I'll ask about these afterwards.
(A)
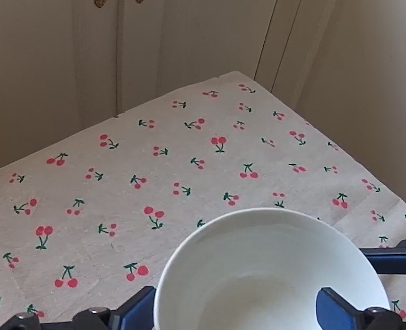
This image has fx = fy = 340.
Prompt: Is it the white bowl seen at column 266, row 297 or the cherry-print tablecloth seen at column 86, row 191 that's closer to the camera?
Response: It looks like the white bowl is nearer.

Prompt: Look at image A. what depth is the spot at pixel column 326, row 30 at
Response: It's about 62.0 cm away.

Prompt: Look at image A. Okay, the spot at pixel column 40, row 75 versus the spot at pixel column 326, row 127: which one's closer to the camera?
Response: The spot at pixel column 40, row 75 is in front.

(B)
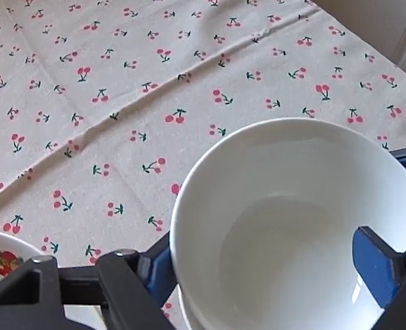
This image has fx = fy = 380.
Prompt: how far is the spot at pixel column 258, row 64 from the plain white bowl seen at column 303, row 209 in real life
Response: Somewhere around 19.0 cm.

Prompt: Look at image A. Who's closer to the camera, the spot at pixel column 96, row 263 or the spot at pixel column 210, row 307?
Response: Pretty sure it's the spot at pixel column 210, row 307.

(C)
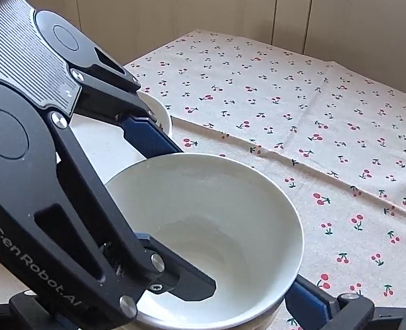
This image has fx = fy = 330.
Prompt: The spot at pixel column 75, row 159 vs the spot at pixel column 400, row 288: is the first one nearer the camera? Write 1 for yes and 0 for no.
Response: 1

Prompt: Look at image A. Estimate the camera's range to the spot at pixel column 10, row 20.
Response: The depth is 35.8 cm.

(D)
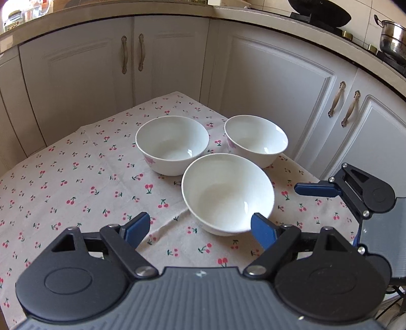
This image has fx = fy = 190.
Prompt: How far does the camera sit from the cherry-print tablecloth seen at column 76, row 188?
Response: Roughly 24.9 cm from the viewpoint.

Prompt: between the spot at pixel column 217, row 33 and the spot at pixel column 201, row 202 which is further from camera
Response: The spot at pixel column 217, row 33, it's more distant.

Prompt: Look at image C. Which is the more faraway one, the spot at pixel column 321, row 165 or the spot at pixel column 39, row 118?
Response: The spot at pixel column 321, row 165 is further away.

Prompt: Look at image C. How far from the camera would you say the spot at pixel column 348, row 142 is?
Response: Roughly 36.8 cm from the viewpoint.

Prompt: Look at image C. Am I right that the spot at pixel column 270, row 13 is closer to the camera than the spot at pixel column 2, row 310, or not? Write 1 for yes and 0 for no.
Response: 0

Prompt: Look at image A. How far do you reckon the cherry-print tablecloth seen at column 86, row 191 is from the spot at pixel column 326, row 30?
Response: I'd say 59.6 cm.

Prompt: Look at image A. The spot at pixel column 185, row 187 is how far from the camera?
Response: Roughly 23.5 cm.

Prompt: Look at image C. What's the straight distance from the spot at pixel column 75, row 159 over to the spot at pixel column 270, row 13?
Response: roughly 79.5 cm

